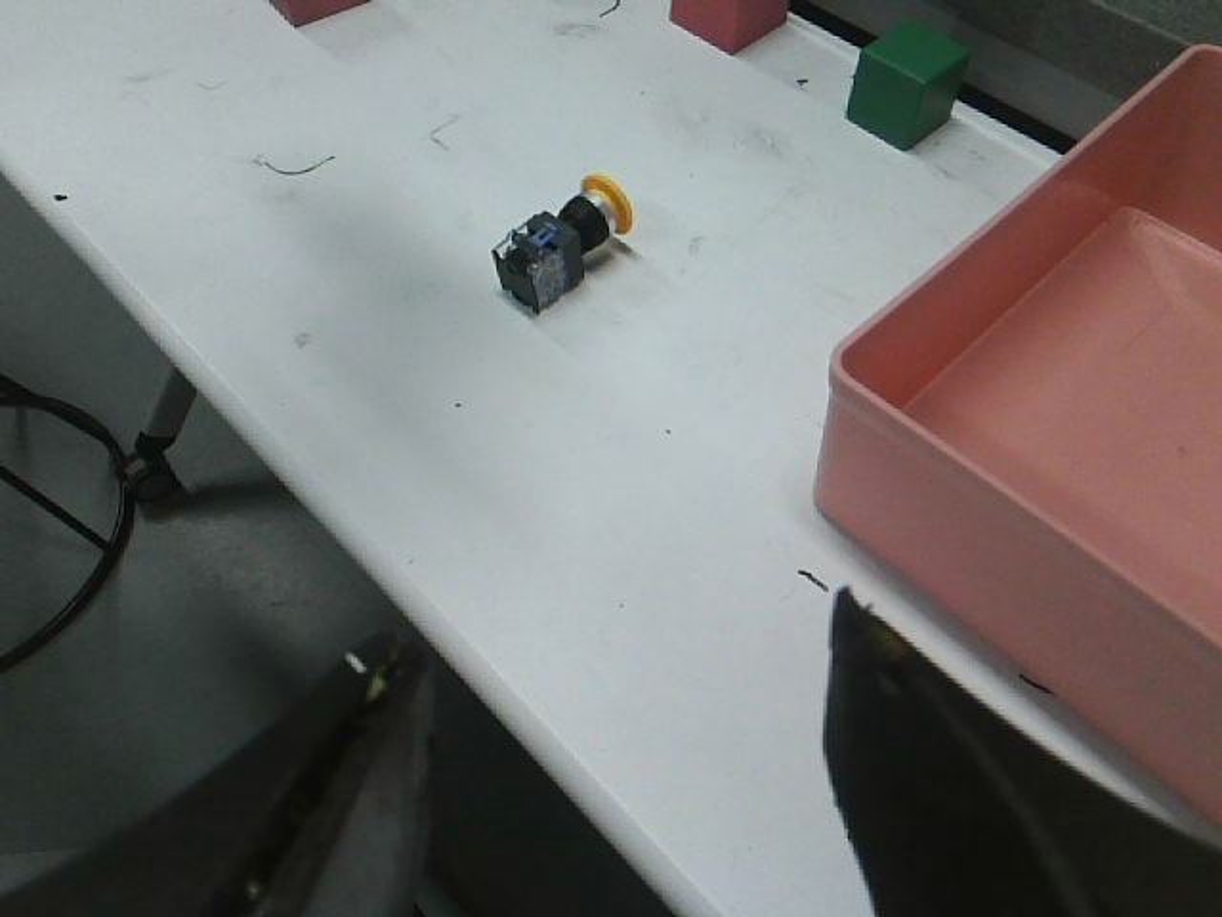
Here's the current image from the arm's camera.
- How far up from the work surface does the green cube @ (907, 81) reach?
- It stands 5.2 cm high.
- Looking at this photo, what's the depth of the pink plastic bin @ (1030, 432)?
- The camera is 45.9 cm from the pink plastic bin @ (1030, 432).
